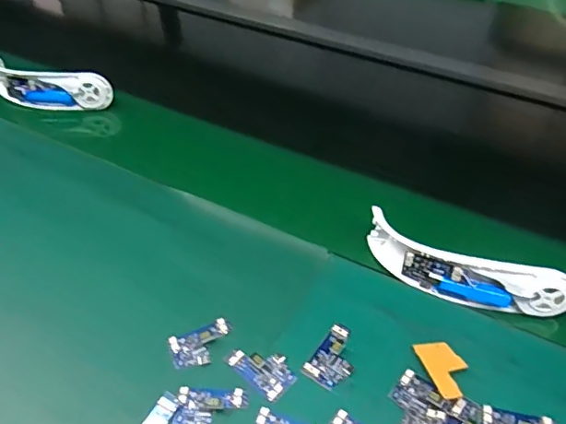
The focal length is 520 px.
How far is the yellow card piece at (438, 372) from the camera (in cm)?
43.6
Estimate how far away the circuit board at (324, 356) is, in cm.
45.1
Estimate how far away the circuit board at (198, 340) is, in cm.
46.2
